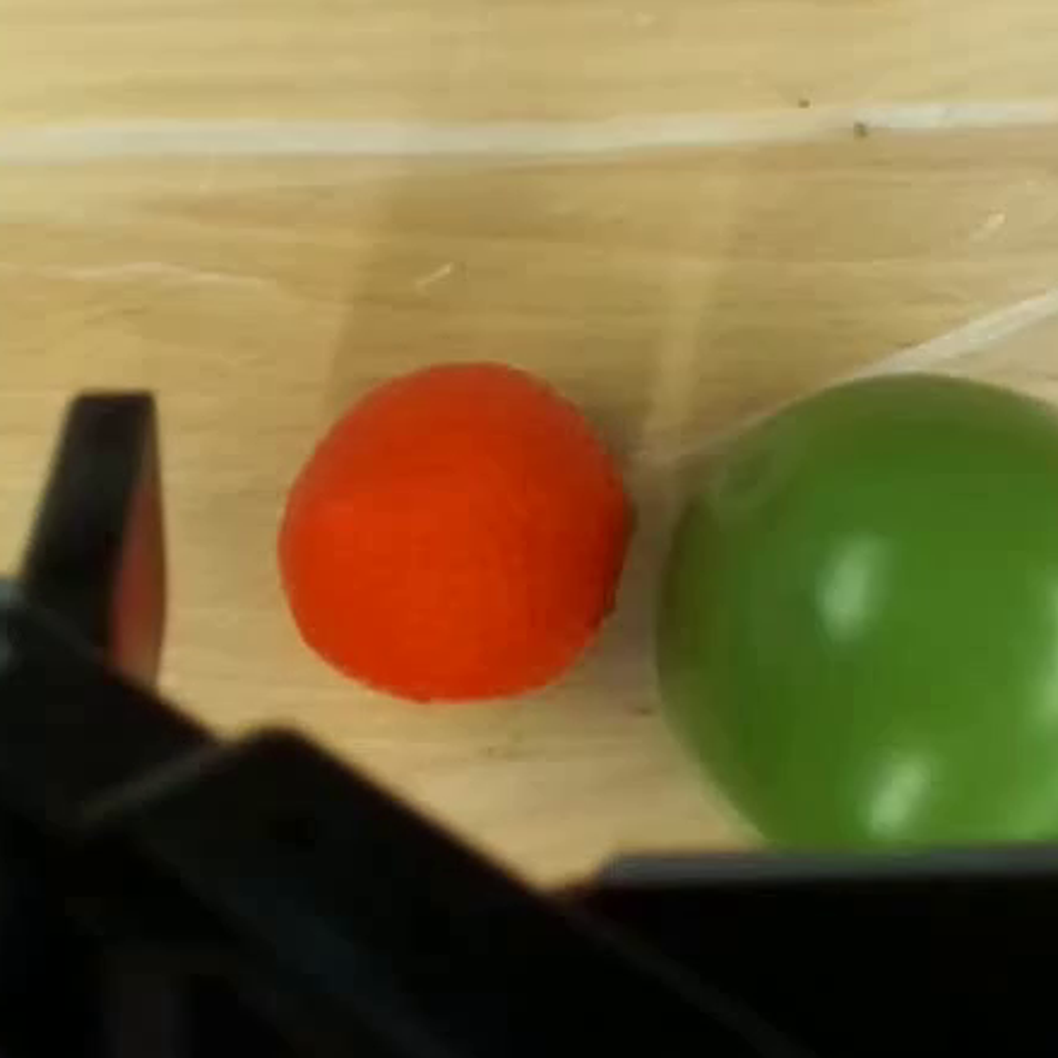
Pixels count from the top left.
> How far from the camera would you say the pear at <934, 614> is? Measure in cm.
Roughly 19.7 cm from the viewpoint.
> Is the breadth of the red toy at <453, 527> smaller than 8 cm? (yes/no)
yes
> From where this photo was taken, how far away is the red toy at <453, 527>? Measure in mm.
It's roughly 210 mm from the lens.
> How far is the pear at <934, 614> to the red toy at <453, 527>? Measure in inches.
2.2 in or so.
